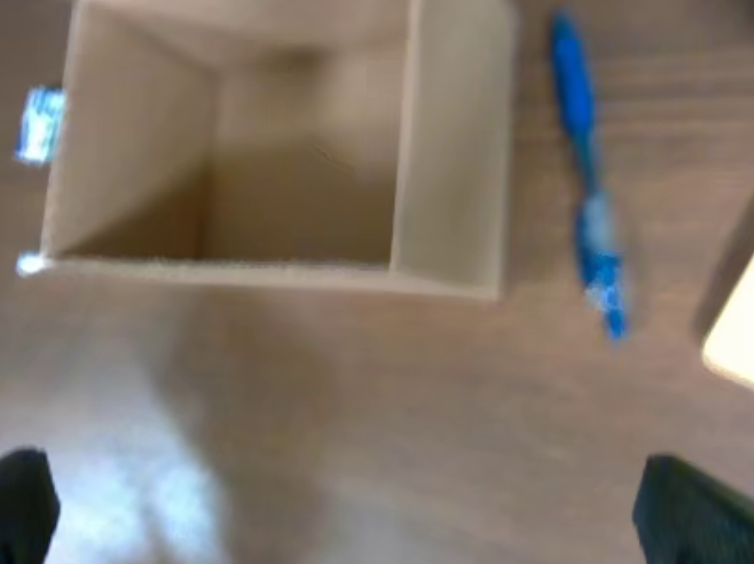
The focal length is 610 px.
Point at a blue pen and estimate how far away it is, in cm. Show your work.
Pixel: (585, 173)
Edge pixels: (557, 12), (612, 338)
Size in the image = √((612 - 557)² + (338 - 12)²) = 331 px
Real size ≈ 14.4 cm
Depth = focal length · real size / size in the image = 610 · 14.4 / 331 = 26.5 cm
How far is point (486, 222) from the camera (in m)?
0.26
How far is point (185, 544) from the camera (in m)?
0.35
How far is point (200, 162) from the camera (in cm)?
36.8
